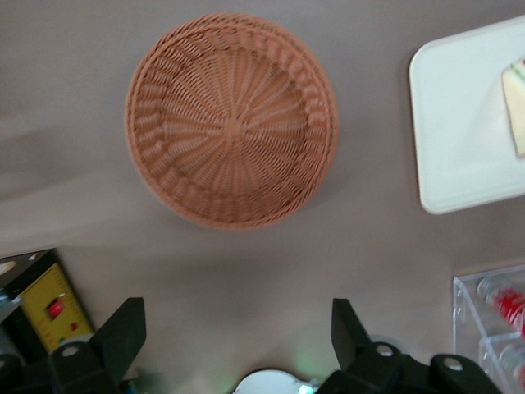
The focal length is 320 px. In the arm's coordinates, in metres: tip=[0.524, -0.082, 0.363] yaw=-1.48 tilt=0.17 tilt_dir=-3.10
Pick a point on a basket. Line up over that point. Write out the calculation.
Basket: pixel (233, 132)
Where the gripper would land: (257, 161)
Error right in the image ≈ -0.035 m
Error up in the image ≈ 0.044 m
Image right, in the arm's axes = (cos(yaw), sin(yaw)) = (cos(-1.48), sin(-1.48)) = (0.091, -0.996)
Image up, in the arm's axes = (-sin(yaw), cos(yaw)) = (0.996, 0.091)
Move = error right × image right + error up × image up = -0.035 × (0.091, -0.996) + 0.044 × (0.996, 0.091) = (0.041, 0.039) m
Goal = tip + move = (0.524, -0.082) + (0.041, 0.039) = (0.565, -0.043) m
Distance to move = √(0.041² + 0.039²) = 0.057 m
Lined up to begin with (within 0.02 m)? 0.057 ≥ 0.02, so no
